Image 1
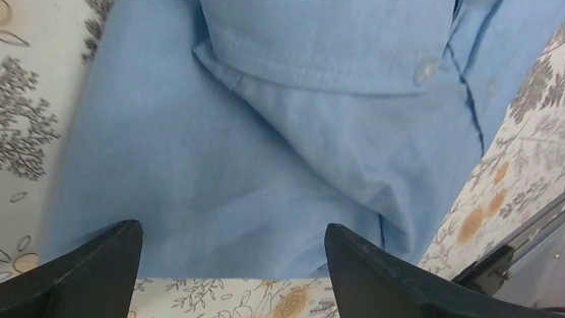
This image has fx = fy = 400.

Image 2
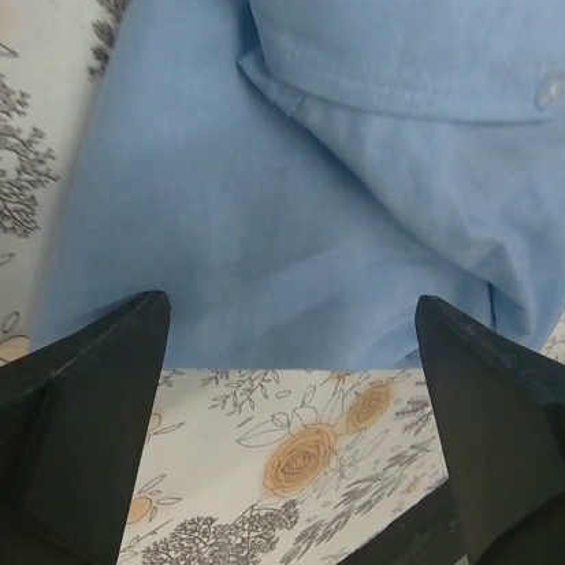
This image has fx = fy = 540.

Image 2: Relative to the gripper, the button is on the right.
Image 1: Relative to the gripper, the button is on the right.
